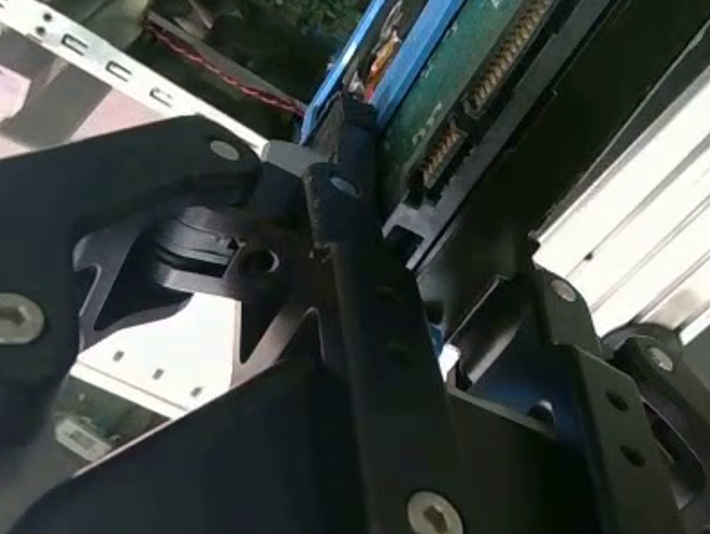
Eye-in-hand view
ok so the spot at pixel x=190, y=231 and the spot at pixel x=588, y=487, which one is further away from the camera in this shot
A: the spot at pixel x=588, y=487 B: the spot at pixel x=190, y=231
B
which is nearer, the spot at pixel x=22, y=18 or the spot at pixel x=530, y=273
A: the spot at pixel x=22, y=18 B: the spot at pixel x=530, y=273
B
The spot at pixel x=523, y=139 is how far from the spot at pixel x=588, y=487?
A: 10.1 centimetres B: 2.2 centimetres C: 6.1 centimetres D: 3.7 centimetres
C
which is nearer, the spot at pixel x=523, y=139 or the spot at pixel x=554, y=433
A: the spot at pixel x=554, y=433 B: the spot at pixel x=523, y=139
A
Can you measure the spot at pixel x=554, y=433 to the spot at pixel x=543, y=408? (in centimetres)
1.1 centimetres.
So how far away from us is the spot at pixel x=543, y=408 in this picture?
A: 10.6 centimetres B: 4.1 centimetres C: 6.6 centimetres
A
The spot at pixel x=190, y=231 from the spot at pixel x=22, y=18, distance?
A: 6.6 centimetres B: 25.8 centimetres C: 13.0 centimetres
B
